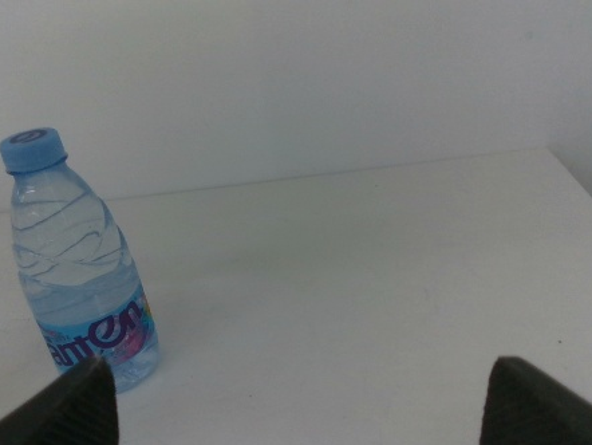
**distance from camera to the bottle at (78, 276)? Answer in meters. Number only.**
0.34

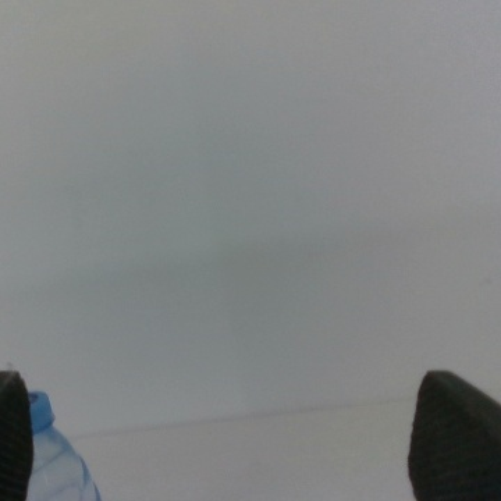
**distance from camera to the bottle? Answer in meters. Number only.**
0.36

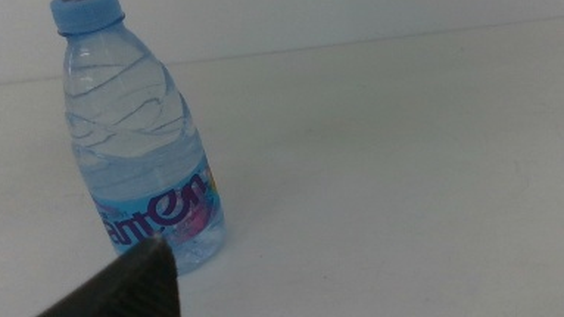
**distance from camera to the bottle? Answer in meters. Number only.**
0.34

